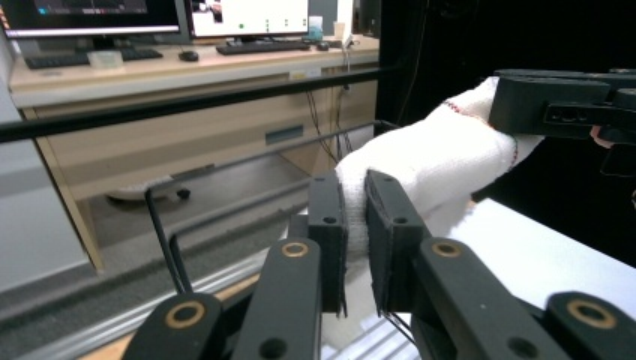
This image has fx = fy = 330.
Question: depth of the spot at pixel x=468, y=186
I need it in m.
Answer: 0.137 metres

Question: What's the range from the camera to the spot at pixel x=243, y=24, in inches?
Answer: 61.6 inches

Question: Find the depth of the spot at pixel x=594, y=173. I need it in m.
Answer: 1.066 metres

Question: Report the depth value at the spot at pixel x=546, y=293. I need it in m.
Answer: 0.459 metres

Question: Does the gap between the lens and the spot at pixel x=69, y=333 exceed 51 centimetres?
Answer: Yes

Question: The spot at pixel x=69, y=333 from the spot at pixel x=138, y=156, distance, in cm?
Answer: 63.4 centimetres

